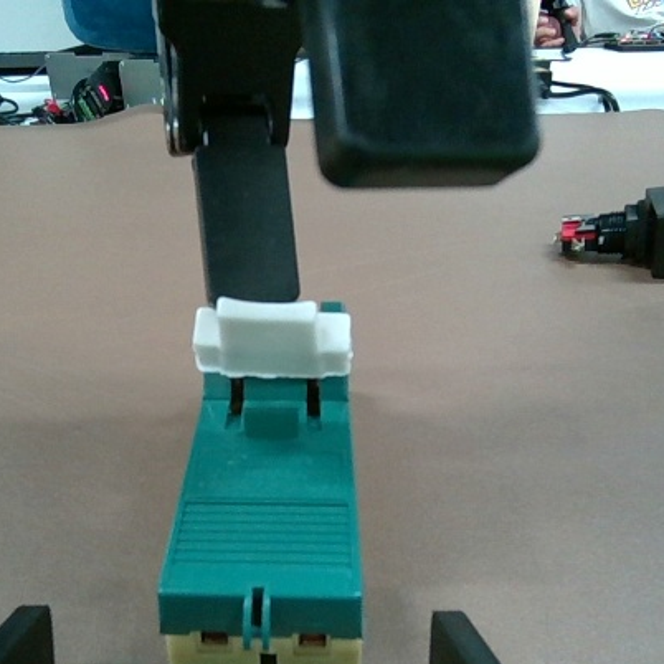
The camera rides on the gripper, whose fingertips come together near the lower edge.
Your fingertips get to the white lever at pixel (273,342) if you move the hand 0.7 centimetres to the right, 7.8 centimetres up and 1.6 centimetres forward.
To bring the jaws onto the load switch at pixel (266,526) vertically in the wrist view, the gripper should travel 3.6 centimetres up.
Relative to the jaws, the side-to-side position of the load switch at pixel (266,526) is 0.6 centimetres to the right.
